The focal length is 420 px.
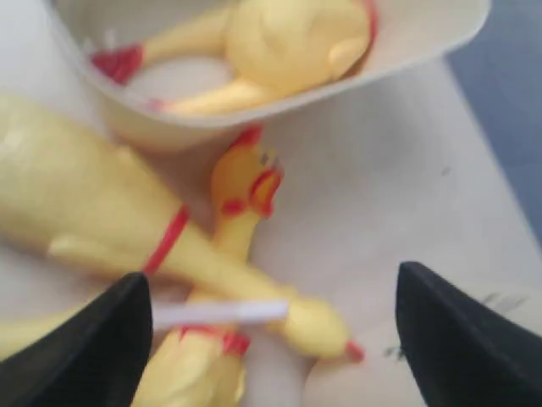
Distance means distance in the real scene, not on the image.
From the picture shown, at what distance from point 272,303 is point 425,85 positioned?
26.9cm

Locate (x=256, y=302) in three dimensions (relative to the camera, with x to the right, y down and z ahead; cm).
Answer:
(-0.9, 7.4, 26.6)

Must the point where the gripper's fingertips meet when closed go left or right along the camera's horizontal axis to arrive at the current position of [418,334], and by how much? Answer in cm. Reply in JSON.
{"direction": "right", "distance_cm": 2.9}

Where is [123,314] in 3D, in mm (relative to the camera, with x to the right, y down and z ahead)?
(-32, 28, 93)

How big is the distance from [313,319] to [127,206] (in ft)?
0.457

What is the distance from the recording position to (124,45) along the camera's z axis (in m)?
0.299

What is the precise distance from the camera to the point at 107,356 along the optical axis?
0.251ft

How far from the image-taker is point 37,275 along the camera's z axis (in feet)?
0.871

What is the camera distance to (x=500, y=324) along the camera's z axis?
81 millimetres

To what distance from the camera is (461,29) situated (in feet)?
0.799

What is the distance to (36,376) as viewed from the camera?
0.227 ft

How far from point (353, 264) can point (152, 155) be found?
18.7 centimetres

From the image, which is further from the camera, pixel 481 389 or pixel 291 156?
pixel 291 156

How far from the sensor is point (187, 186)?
1.002 ft

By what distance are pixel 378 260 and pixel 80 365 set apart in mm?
317

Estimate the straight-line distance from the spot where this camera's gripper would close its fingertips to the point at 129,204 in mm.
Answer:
130

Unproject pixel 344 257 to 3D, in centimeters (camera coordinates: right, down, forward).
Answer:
(6.2, 6.0, 35.1)

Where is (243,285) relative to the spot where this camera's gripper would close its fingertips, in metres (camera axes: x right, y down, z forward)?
(-0.019, 0.030, 0.146)

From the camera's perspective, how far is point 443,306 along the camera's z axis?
0.293 feet

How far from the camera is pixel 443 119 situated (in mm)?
411

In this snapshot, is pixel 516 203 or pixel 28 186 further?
pixel 516 203

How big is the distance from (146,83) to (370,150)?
7.75 inches

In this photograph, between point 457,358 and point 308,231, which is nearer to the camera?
point 457,358

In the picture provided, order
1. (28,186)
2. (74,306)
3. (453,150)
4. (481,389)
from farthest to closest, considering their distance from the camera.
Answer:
(453,150)
(74,306)
(28,186)
(481,389)

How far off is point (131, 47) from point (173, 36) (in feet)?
0.106

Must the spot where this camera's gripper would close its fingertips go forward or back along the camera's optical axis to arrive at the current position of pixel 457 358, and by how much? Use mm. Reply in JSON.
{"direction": "back", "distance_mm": 49}

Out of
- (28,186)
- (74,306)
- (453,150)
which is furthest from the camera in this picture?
(453,150)
